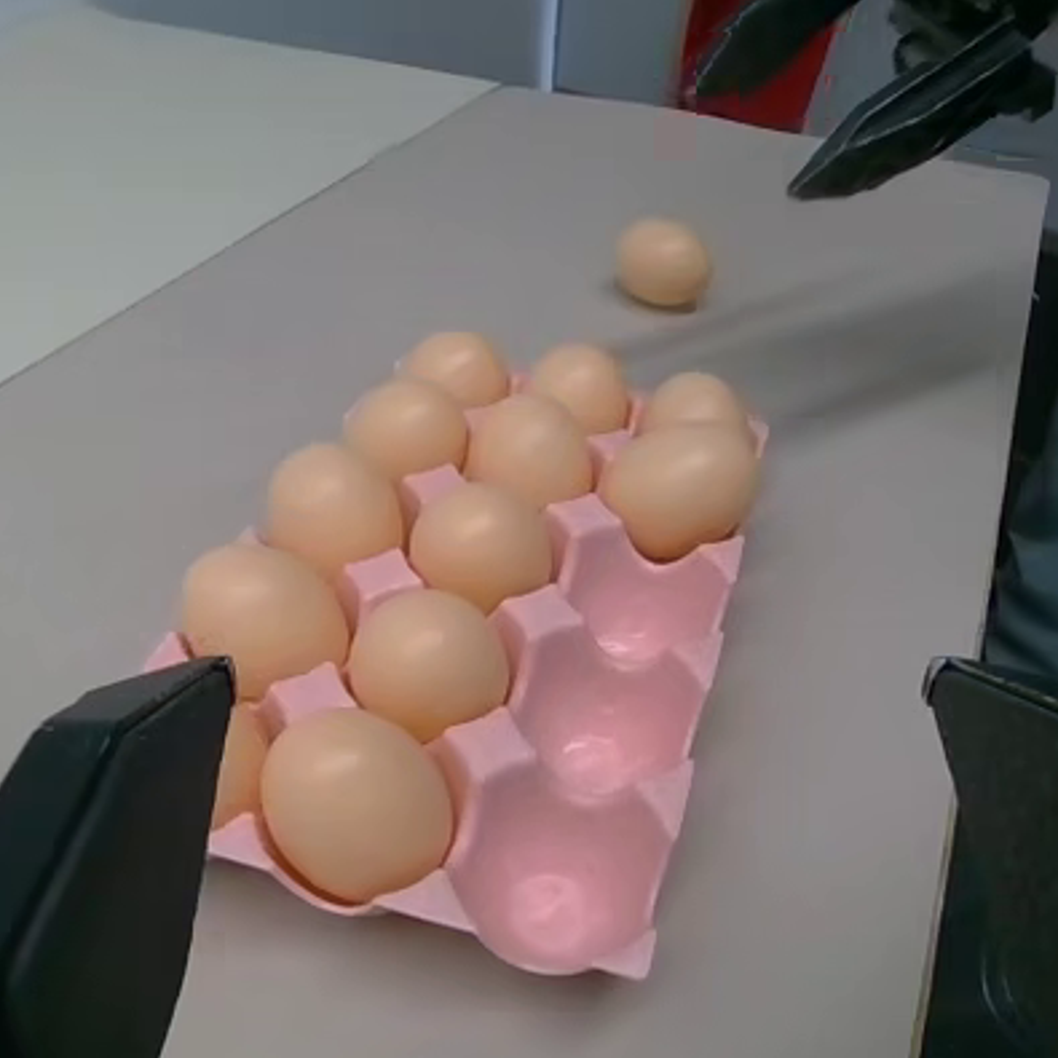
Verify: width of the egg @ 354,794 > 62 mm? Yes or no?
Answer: No
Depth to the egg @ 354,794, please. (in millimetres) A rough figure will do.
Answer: Roughly 217 mm
